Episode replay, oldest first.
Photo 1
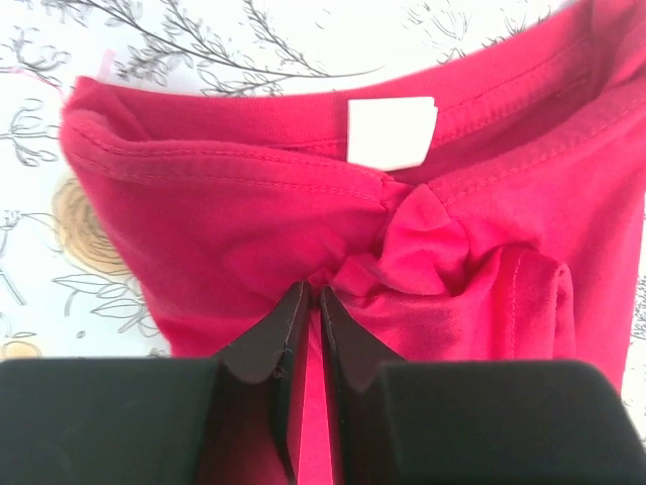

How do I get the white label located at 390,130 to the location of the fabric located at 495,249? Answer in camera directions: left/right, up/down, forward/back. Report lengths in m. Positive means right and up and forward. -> [0.038, -0.039, 0.008]
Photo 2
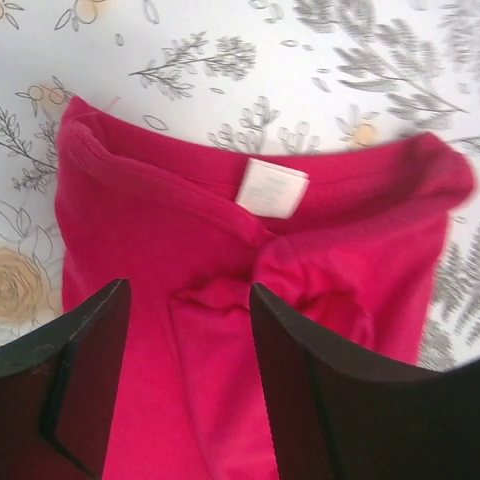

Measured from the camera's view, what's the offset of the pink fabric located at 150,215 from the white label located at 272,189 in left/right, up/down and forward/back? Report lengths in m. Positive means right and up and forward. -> [-0.054, -0.011, 0.001]
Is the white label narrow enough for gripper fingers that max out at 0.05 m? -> Yes
